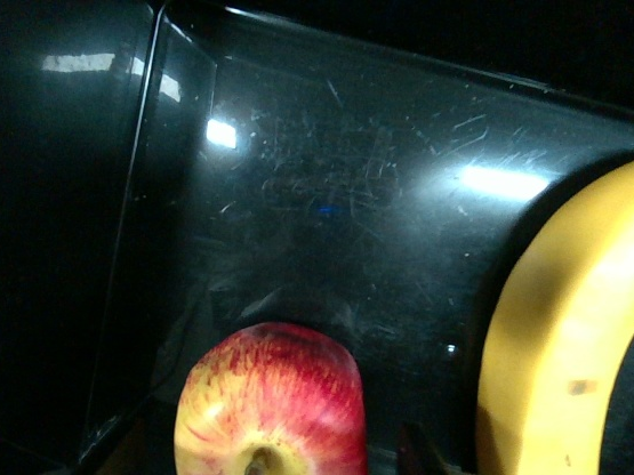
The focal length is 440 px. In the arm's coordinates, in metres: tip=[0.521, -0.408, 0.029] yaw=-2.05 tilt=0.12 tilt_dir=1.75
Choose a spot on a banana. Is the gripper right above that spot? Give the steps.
Banana: pixel (580, 291)
Spot straight below the gripper: (270, 446)
Error right in the picture ~ 0.101 m
Error up in the picture ~ 0.060 m
Picture right, in the arm's axes = (cos(yaw), sin(yaw)) = (cos(-2.05), sin(-2.05)) = (-0.461, -0.887)
Picture up, in the arm's axes = (-sin(yaw), cos(yaw)) = (0.887, -0.461)
Move = error right * picture right + error up * picture up = 0.101 * (-0.461, -0.887) + 0.060 * (0.887, -0.461) = (0.007, -0.117) m
Goal = tip + move = (0.521, -0.408) + (0.007, -0.117) = (0.528, -0.525) m
Length of the move = sqrt(0.007**2 + (-0.117)**2) = 0.117 m
Lined up (within 0.02 m)? 0.117 >= 0.02, so no
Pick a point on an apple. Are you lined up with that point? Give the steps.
Apple: pixel (270, 434)
Spot straight below the gripper: (270, 446)
Error right in the picture ~ 0.005 m
Error up in the picture ~ 0.022 m
Picture right, in the arm's axes = (cos(yaw), sin(yaw)) = (cos(-2.05), sin(-2.05)) = (-0.461, -0.887)
Picture up, in the arm's axes = (-sin(yaw), cos(yaw)) = (0.887, -0.461)
Move = error right * picture right + error up * picture up = 0.005 * (-0.461, -0.887) + 0.022 * (0.887, -0.461) = (0.017, -0.015) m
Goal = tip + move = (0.521, -0.408) + (0.017, -0.015) = (0.538, -0.423) m
Length of the move = sqrt(0.017**2 + (-0.015)**2) = 0.023 m
Lined up (within 0.02 m)? 0.023 >= 0.02, so no
